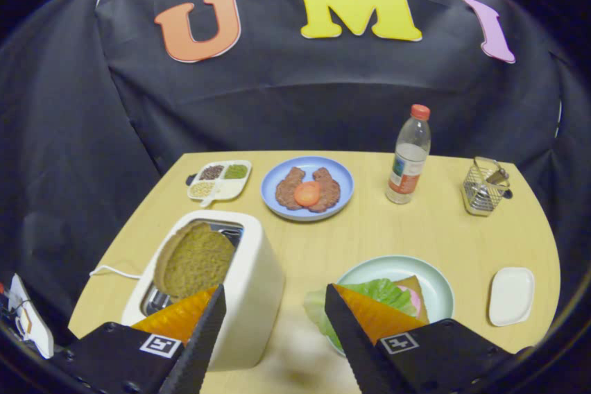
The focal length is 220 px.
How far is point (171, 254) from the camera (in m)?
0.152
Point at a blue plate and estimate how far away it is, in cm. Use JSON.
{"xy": [309, 164], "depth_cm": 56.7}
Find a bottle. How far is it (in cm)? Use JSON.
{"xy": [413, 140], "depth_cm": 32.6}
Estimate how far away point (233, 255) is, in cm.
20.2
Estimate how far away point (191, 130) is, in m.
0.779
